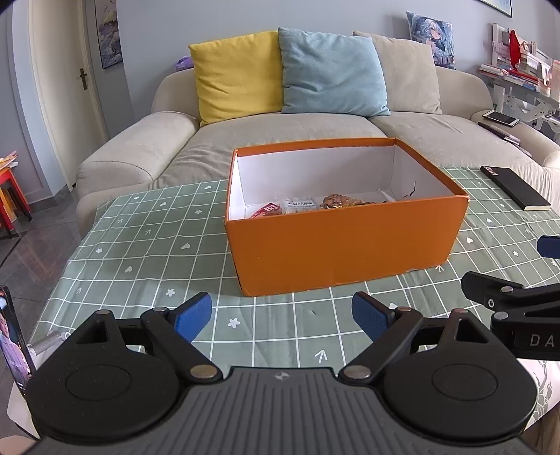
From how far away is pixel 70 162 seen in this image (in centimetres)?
172.7

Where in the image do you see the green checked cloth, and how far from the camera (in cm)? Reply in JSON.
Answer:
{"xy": [147, 252], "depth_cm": 39.8}

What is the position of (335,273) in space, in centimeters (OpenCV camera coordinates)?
(6.4, 4.7, 30.5)

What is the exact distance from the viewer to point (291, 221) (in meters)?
0.251

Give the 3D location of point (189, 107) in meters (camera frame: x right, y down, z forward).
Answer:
(-0.434, -0.599, 1.077)

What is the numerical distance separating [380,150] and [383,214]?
232mm

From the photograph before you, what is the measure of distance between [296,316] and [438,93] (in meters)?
1.285

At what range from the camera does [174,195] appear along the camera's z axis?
54.7 centimetres

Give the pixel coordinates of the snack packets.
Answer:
[298,206]

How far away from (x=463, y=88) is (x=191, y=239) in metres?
1.591

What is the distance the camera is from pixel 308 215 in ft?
0.817

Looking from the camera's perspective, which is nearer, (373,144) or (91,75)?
(373,144)

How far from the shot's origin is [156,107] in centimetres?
108.1

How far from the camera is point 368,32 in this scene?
1.065 meters

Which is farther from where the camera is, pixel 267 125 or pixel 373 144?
pixel 267 125

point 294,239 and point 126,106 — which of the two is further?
point 126,106

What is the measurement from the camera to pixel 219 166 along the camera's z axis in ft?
2.125

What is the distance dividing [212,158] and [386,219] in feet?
1.805

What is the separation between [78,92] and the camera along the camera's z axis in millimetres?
1705

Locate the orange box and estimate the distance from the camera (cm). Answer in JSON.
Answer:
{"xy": [345, 241], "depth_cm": 27.3}
